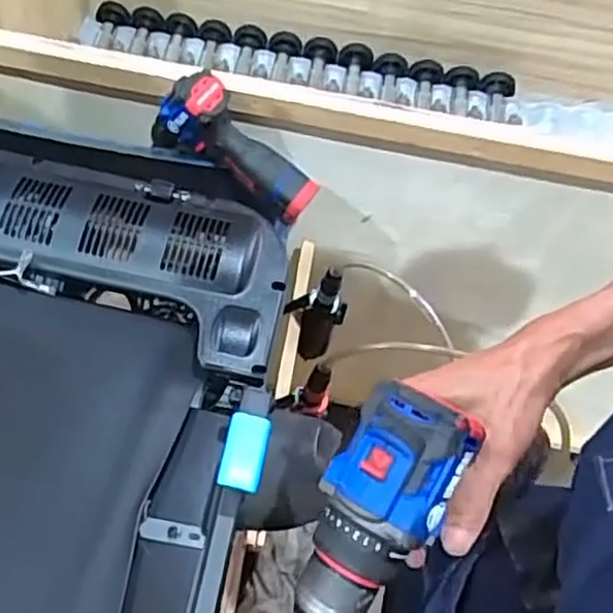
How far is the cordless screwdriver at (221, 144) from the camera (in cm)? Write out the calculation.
Edge pixels: (164, 98), (316, 194)
True size across the line of sight ≈ 20.6 cm
Size in the image = √((316 - 164)² + (194 - 98)²) = 180 px
Focal length ≈ 700 px
Distance = focal length × true size / size in the image = 700 × 20.6 / 180 = 80.1 cm
